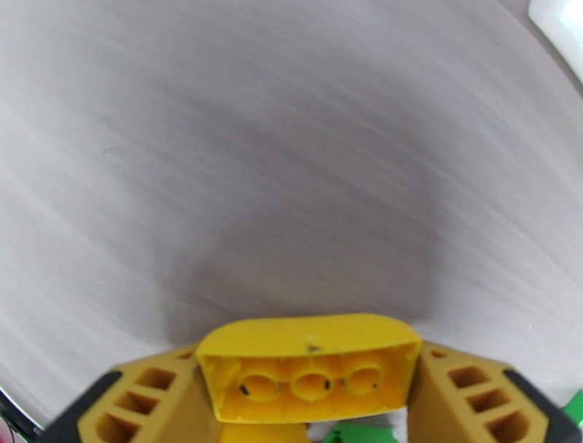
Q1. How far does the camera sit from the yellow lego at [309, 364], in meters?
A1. Approximately 0.075 meters.

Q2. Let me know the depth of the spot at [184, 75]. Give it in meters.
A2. 0.079 meters from the camera.

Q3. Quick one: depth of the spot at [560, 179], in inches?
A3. I'd say 3.7 inches.

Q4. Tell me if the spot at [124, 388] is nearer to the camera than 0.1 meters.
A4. yes

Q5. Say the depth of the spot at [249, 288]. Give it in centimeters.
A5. 9.4 centimeters, roughly.

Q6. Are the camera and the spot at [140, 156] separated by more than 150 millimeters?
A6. no

